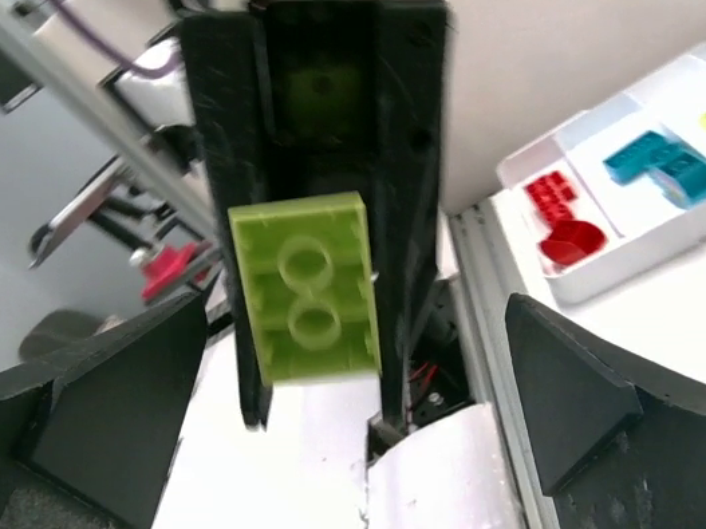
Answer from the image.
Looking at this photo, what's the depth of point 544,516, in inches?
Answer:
Approx. 15.7 in.
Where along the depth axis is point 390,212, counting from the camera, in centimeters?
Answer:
Approx. 15.3 cm.
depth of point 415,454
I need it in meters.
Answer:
Approx. 0.502 m.
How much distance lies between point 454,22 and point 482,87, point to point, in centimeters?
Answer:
Approx. 9.7 cm.
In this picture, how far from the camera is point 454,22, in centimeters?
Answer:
Approx. 67.0 cm.
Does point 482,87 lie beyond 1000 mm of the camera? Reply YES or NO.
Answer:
NO.
